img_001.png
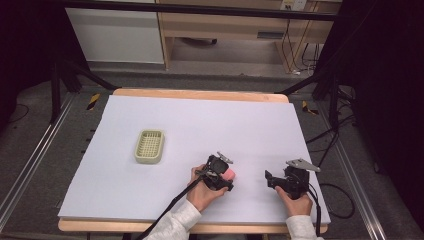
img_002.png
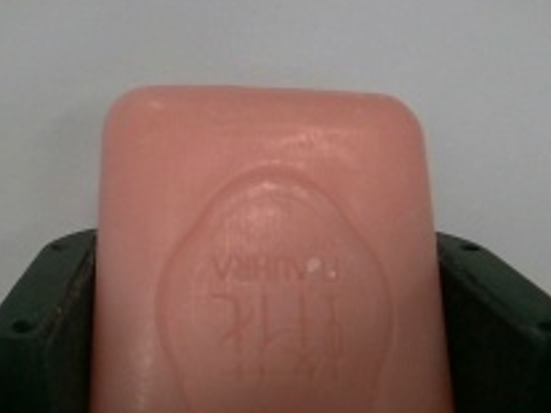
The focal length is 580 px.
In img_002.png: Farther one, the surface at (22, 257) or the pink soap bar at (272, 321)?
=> It would be the surface at (22, 257).
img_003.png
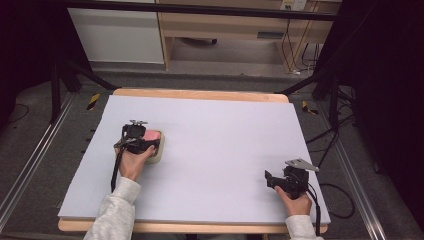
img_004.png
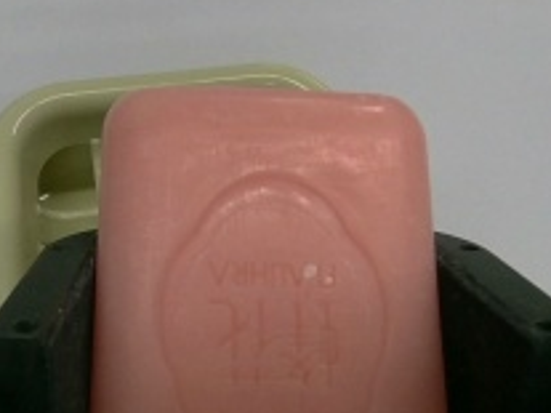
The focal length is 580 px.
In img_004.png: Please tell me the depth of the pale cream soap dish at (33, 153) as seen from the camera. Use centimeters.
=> Depth: 12.3 cm.
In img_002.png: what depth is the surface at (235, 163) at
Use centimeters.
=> 8.5 cm.
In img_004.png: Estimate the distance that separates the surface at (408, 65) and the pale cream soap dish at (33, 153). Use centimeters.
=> Roughly 11.9 cm in a straight line.
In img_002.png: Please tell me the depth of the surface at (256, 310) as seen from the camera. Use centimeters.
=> Roughly 7.9 cm.
